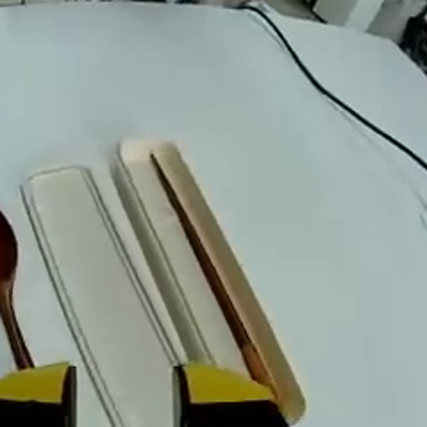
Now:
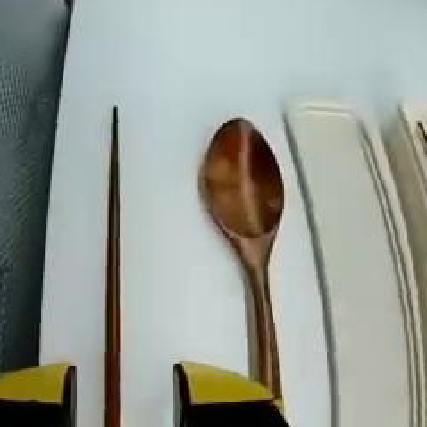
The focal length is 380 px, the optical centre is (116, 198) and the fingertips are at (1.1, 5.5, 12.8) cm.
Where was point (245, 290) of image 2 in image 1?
out of view
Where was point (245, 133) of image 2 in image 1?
out of view
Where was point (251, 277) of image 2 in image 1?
[1, 311]
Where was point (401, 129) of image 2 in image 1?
[121, 170]
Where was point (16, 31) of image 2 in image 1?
out of view
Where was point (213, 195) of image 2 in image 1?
out of view
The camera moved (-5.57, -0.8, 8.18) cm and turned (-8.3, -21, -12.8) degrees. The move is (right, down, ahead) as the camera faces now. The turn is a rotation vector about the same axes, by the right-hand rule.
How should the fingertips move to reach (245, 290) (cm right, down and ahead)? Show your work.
Match in image 1: out of view, so can't triangulate
Depth ≈ 16.0 cm
Right of the camera ≈ 5.8 cm
Down from the camera ≈ 4.1 cm
From the fingertips = (right, down, depth) − fingertips = (5.8, 4.1, 16.0) − (1.1, 5.5, 12.8) = (4.7, -1.4, 3.2) cm
Between the fingers? no
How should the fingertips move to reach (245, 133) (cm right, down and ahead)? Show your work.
Match in image 1: out of view, so can't triangulate
Depth ≈ 17.5 cm
Right of the camera ≈ 6.3 cm
Down from the camera ≈ -3.2 cm
From the fingertips = (right, down, depth) − fingertips = (6.3, -3.2, 17.5) − (1.1, 5.5, 12.8) = (5.2, -8.7, 4.7) cm
Between the fingers? no
